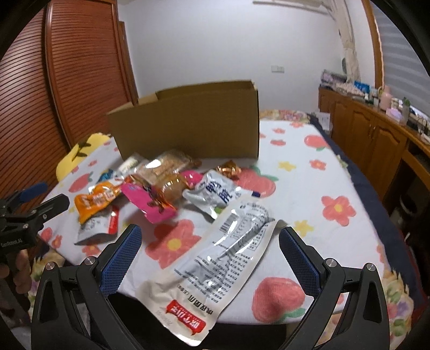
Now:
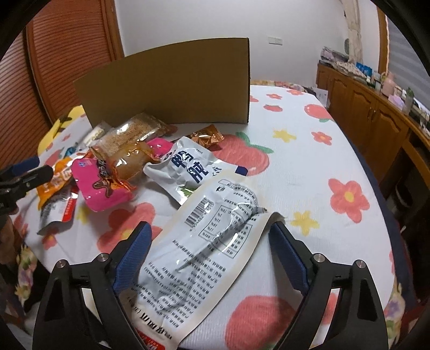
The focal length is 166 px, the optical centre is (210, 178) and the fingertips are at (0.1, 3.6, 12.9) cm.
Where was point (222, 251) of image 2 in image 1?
[246, 247]
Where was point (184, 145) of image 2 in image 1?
[212, 176]
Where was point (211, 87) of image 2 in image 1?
[230, 129]
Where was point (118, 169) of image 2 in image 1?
[165, 193]
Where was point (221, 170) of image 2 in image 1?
[241, 194]
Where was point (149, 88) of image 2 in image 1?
[179, 128]
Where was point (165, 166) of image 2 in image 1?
[200, 192]
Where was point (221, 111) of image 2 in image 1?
[237, 147]
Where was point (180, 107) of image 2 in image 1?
[204, 144]
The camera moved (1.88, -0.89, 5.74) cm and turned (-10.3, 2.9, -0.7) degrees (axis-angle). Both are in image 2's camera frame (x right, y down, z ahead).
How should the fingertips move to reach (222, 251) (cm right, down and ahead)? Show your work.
Same point in image 1: (246, 247)
Lens distortion: small
Corrected for the turn = (246, 247) rotated by (10.3, -2.9, 0.7) degrees = (235, 214)
Parallax in y = 214 - 251 = -37 px
Pixels from centre = 214 - 178 = 36 px
Depth = (focal length · move down - pixels from centre · move ahead) / parallax = (166 · (-0.89) - 36 · 5.74) / (-37) = (-147.74 - 206.64) / (-37) = -354.38 / (-37) = 9.6 cm
Right of the camera ≈ 0.7 cm
Down from the camera ≈ 4.6 cm
Offset = (right, down, depth) - fingertips = (0.7, 4.6, 9.6) - (0.1, 3.6, 12.9) = (0.6, 1.0, -3.3) cm
Would the fingertips close on that exact spot? maybe
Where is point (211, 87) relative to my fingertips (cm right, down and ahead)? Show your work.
Same point in image 1: (230, 129)
Lens distortion: large, but it has little effect on this depth
Corrected for the turn = (230, 129) rotated by (10.3, -2.9, 0.7) degrees = (223, 95)
Parallax in x = 223 - 211 = 12 px
Pixels from centre = 223 - 210 = 13 px
Depth = (focal length · move right - pixels from centre · move ahead) / parallax = (166 · 1.88 - 13 · 5.74) / 12 = (312.08 - 74.62) / 12 = 237.46 / 12 = 19.8 cm
Right of the camera ≈ 0.2 cm
Down from the camera ≈ -12.2 cm
Offset = (right, down, depth) - fingertips = (0.2, -12.2, 19.8) - (0.1, 3.6, 12.9) = (0.1, -15.8, 6.9) cm
Would the fingertips close on that exact spot? no
